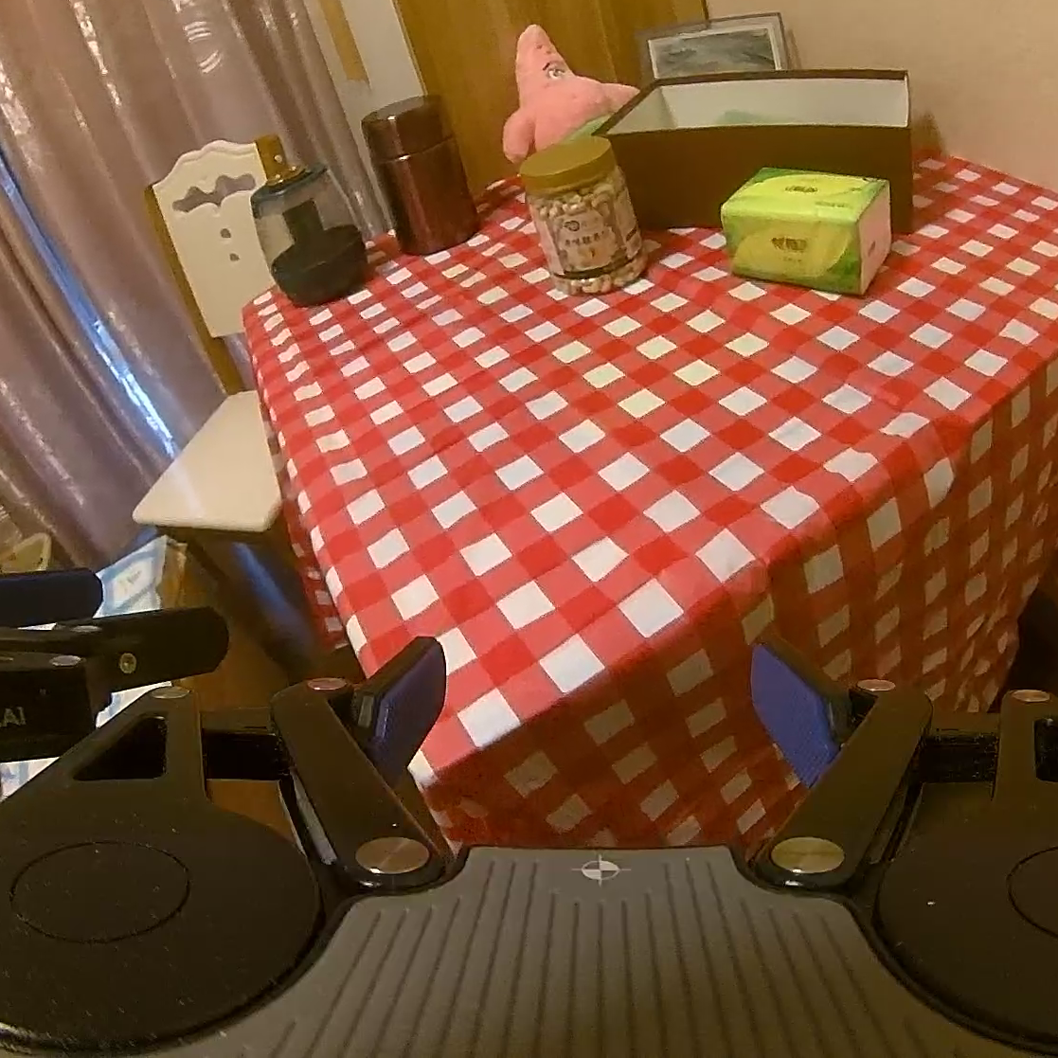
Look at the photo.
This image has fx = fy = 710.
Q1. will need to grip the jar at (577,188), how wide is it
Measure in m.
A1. 0.093

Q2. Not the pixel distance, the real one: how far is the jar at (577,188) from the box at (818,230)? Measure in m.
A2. 0.223

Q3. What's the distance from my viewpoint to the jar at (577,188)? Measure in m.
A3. 0.616

